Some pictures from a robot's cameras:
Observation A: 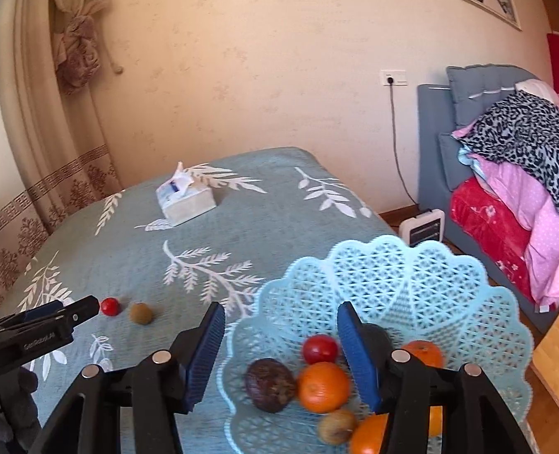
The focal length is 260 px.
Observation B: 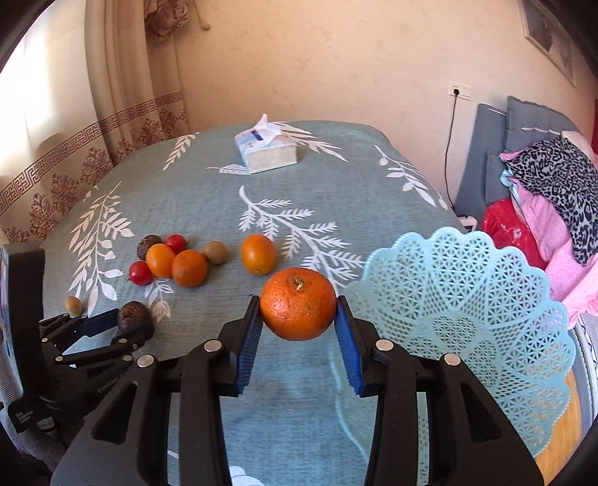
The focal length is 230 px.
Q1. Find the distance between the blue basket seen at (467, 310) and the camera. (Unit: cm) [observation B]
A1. Roughly 17.0 cm from the viewpoint.

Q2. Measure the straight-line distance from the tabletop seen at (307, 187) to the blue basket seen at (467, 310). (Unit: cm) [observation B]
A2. Estimated: 27.8 cm.

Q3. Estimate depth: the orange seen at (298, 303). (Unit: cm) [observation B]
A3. The orange seen at (298, 303) sits about 10.2 cm away.

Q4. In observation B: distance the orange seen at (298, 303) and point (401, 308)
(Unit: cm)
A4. Around 12.4 cm.

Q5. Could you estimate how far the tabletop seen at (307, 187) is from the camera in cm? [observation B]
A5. It's about 34.8 cm away.

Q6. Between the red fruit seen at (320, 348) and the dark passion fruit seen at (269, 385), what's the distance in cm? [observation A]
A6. Looks like 5.2 cm.

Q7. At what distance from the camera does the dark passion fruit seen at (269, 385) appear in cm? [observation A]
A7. Somewhere near 14.0 cm.

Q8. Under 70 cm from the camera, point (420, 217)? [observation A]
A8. No.

